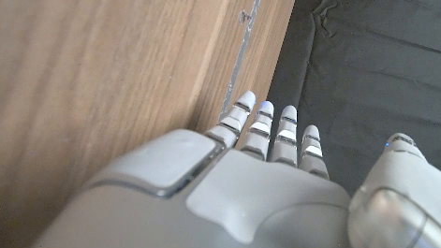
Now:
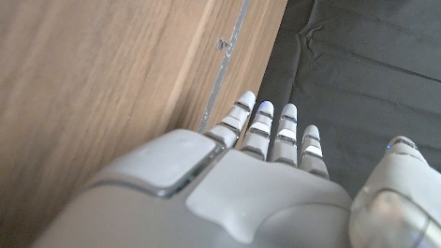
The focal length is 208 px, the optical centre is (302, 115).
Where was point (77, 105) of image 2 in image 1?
[133, 58]
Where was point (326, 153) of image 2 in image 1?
[340, 134]
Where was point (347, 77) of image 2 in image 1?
[363, 55]
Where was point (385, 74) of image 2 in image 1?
[401, 51]
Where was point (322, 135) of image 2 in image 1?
[337, 114]
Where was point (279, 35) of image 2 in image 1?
[293, 14]
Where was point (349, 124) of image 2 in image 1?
[365, 102]
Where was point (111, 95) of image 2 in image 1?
[158, 54]
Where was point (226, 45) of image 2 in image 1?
[247, 18]
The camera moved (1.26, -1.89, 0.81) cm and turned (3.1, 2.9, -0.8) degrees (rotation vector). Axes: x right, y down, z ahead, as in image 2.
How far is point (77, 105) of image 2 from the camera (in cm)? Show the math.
Match in image 1: (133, 58)
Lens distortion: small
With the camera's turn undone = (133, 58) rotated by (-3.1, -2.9, 0.8) degrees = (118, 65)
Shift in x = 118 − 77 = 41 px
Pixels from centre = 118 − 302 = -184 px
Depth = (focal length × move right − pixels from centre × move ahead) / shift = (208 × 1.26 − (-184) × 0.81) / 41 = (262.08 − (-149.04)) / 41 = 411.12 / 41 = 10.0 cm
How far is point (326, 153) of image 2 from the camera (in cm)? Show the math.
Match in image 1: (340, 134)
Lens distortion: small
With the camera's turn undone = (340, 134) rotated by (-3.1, -2.9, 0.8) degrees = (329, 146)
Shift in y = 146 − 153 = -7 px, too small to triangulate
Estimated depth ≈ 52.6 cm
